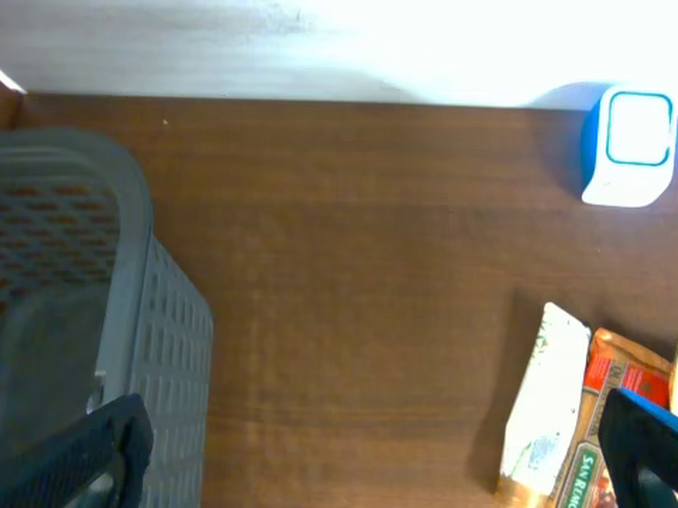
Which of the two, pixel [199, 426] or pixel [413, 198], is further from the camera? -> Pixel [413, 198]
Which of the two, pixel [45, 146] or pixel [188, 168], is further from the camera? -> Pixel [188, 168]
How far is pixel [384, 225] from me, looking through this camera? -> About 57.6 centimeters
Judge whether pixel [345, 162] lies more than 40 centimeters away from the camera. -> Yes
